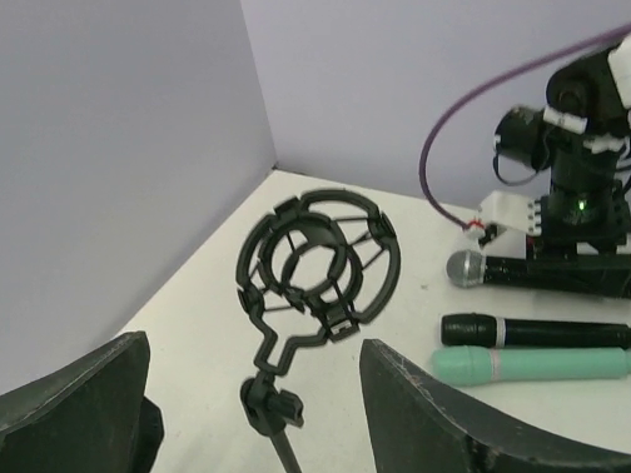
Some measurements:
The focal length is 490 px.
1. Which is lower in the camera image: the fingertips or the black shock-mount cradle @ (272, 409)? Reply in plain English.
In the camera image, the black shock-mount cradle @ (272, 409) appears lower than the fingertips.
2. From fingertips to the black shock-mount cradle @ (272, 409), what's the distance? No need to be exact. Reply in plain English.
The black shock-mount cradle @ (272, 409) lies roughly 13 cm from the fingertips.
